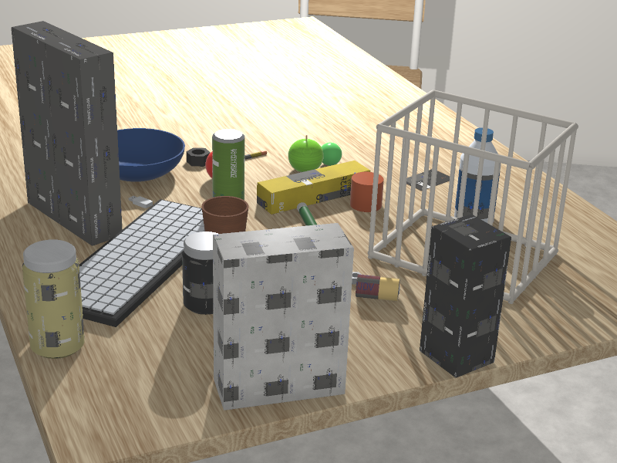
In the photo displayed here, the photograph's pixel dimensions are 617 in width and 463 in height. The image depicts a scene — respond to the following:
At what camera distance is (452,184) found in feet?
5.775

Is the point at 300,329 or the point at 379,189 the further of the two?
the point at 379,189

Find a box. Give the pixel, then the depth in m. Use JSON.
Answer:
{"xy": [69, 130], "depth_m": 1.625}

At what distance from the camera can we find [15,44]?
167.1 centimetres

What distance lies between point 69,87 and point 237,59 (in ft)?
3.123

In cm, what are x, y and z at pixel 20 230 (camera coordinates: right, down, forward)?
(-45.9, -0.2, 172.0)

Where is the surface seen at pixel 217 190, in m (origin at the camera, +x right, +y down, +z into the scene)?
(-0.149, -0.067, 1.778)

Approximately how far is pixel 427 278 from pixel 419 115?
380 mm

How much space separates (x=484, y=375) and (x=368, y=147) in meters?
0.749

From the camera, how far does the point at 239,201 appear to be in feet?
5.334

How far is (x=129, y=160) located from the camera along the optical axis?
6.435 feet

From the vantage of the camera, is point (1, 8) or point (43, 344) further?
point (1, 8)

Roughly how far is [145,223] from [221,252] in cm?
50.9

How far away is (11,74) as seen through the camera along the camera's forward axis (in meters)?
2.361

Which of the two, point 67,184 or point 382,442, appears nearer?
point 67,184

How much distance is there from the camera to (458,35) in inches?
156.02

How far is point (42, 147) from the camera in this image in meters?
1.705

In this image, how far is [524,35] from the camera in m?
3.934
